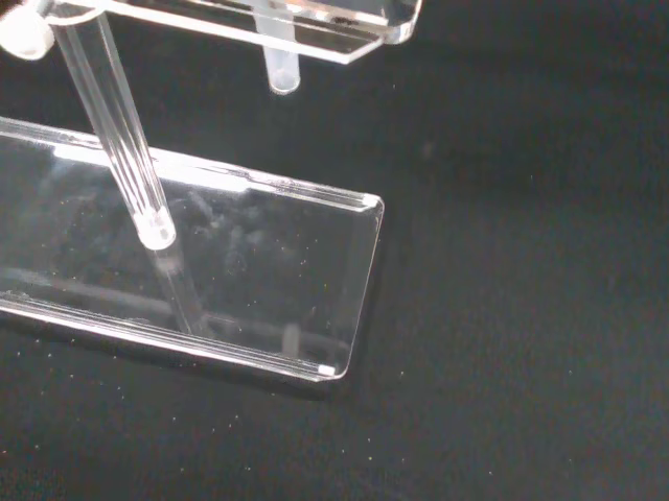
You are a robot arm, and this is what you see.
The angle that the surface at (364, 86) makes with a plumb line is 90 degrees.
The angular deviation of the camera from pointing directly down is 31 degrees.
